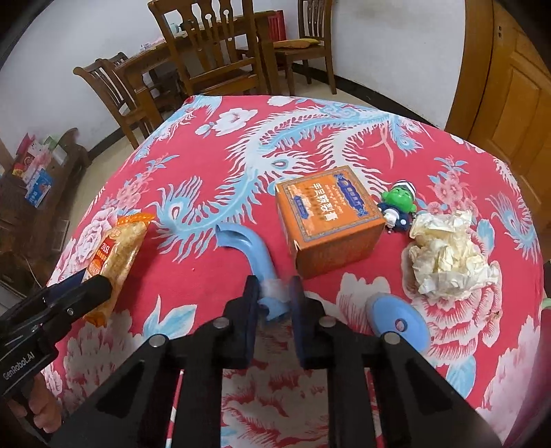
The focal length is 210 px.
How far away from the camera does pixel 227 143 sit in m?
0.228

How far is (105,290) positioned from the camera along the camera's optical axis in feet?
0.351

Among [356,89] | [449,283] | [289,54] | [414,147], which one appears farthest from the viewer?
[356,89]

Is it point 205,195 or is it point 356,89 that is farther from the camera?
point 356,89

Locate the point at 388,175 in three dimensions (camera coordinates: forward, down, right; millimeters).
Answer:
(167, -47, 104)

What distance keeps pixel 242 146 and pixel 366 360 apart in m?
0.221

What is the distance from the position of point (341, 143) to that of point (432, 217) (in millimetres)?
125

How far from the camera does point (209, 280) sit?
0.141m

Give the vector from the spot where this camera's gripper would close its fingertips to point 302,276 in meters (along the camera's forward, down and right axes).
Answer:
(-0.003, -0.007, 0.016)

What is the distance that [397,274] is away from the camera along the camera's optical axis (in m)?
0.121

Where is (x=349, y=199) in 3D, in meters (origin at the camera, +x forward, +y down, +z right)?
(0.105, -0.015, 0.039)

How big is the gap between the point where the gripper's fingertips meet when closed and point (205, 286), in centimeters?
5.0

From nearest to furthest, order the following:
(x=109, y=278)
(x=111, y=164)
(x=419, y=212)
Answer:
(x=109, y=278) → (x=419, y=212) → (x=111, y=164)

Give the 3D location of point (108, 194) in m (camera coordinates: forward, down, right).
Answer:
(0.227, -0.048, -0.230)

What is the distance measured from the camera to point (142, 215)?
0.141 m

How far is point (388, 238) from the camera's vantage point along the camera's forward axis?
0.136 meters

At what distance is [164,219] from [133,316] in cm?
9.3

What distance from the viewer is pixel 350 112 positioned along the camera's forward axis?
0.234 metres

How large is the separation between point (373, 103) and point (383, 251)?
158.0 cm

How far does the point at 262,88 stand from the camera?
35.15 inches

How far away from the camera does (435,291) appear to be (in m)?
0.083

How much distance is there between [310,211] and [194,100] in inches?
14.49

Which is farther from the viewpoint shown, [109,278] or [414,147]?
[414,147]

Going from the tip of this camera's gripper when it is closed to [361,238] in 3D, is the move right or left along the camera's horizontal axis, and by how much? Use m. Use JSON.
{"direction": "right", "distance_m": 0.044}

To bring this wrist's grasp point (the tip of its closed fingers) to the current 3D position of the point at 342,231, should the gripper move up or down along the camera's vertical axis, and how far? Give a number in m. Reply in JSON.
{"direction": "up", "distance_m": 0.035}

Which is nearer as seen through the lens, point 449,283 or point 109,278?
point 449,283

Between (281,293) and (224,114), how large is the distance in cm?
27.0
